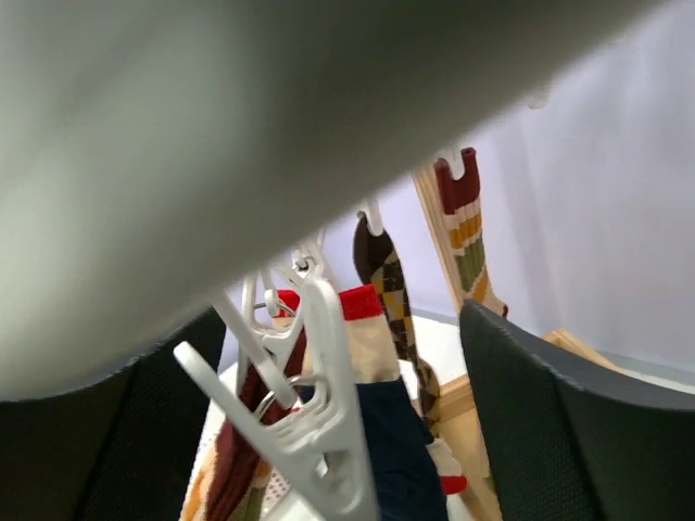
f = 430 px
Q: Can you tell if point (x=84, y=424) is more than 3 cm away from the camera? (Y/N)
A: Y
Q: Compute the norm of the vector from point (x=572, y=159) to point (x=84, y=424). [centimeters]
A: 52.8 cm
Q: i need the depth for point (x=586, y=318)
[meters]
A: 0.585 m
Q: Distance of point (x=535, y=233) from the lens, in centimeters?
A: 57.0 cm
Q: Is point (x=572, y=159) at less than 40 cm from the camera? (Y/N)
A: N
